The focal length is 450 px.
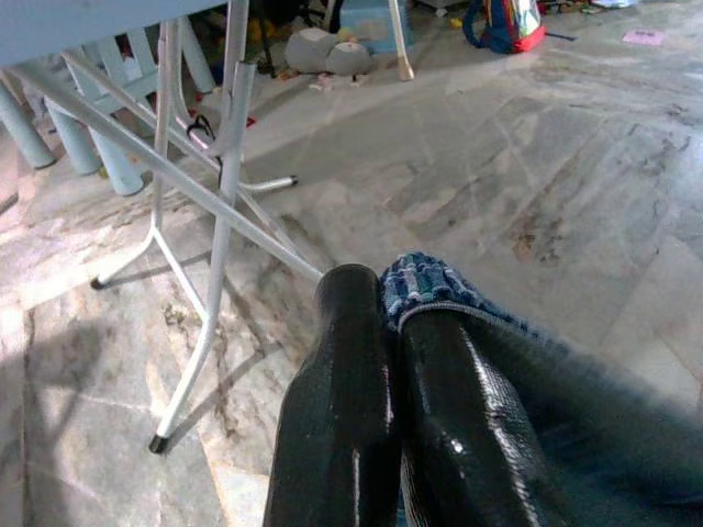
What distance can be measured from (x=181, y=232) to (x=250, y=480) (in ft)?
2.306

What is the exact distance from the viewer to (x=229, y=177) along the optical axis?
0.669m

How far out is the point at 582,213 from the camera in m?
1.105

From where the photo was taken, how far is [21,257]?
119.9 centimetres

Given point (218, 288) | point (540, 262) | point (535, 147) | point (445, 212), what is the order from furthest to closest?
1. point (535, 147)
2. point (445, 212)
3. point (540, 262)
4. point (218, 288)

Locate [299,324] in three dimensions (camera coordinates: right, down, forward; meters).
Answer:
(-0.124, 0.132, 0.952)

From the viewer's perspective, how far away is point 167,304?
102.5 centimetres

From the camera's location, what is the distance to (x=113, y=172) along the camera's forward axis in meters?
1.295

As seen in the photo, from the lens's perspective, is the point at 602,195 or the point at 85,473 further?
the point at 602,195

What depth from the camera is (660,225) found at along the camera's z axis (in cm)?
105.8

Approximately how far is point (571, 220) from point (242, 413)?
2.874ft

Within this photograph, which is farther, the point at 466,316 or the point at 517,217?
the point at 517,217

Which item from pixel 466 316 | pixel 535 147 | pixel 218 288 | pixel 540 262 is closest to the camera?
pixel 466 316

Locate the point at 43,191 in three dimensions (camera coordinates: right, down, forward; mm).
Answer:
(-1003, -227, 1411)

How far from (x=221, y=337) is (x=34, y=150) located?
1.079 m

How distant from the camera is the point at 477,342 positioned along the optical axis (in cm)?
7.3

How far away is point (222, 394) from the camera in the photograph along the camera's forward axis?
2.818ft

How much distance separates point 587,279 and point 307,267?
23.99 inches

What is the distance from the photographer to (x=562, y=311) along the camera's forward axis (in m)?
0.916

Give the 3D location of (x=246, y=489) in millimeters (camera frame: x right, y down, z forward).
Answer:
(-186, 379, 741)

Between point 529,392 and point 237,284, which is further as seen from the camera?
point 237,284

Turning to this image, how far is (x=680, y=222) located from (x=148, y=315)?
1263 mm

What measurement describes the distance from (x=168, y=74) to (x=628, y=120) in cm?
131.2
